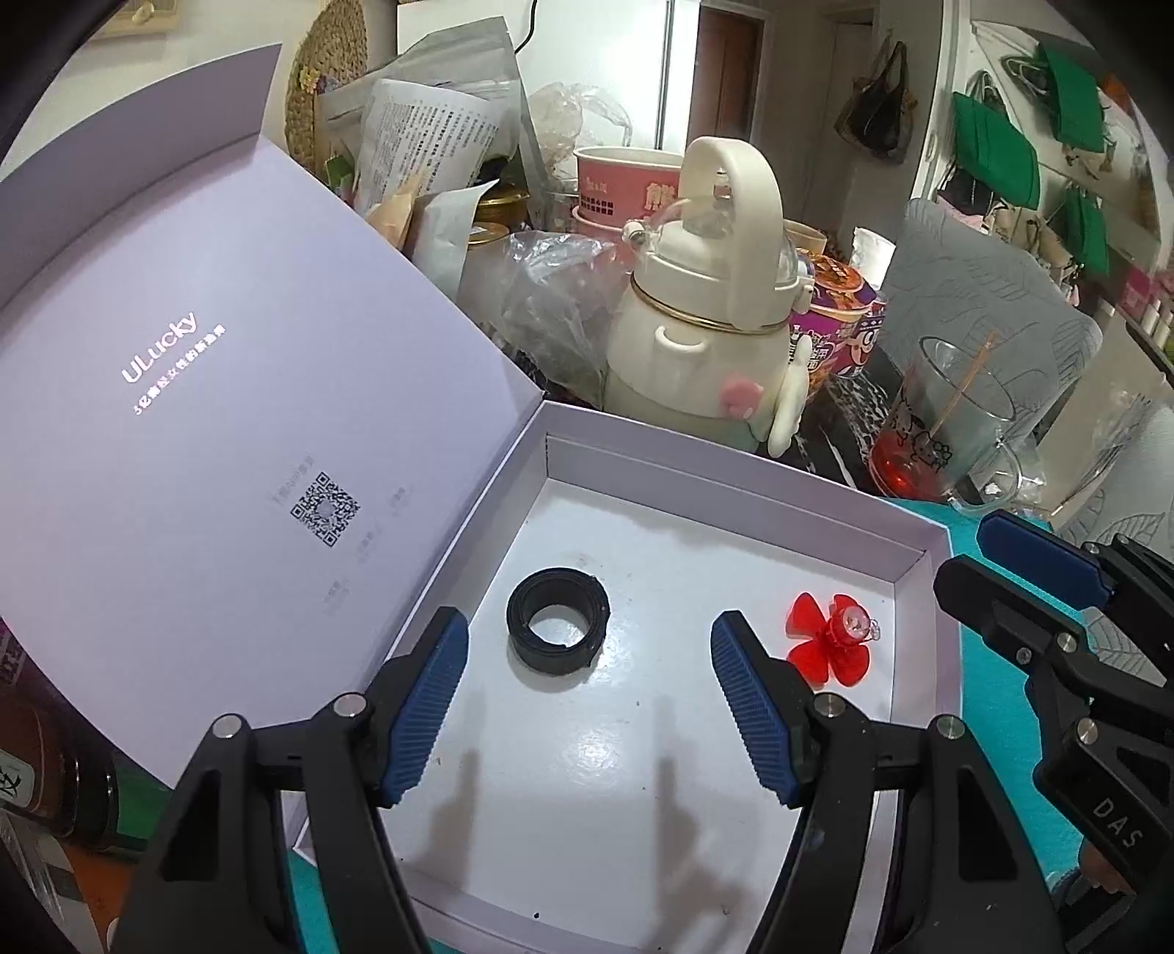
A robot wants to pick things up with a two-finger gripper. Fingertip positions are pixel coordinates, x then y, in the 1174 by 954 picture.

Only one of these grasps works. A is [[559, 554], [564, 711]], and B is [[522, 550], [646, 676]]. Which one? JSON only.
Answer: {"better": "A", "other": "blocked"}

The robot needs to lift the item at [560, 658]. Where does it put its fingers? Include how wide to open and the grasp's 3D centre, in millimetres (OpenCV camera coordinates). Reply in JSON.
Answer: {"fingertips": [[553, 547], [563, 720]], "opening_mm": 83, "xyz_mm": [-12, 58, 192]}

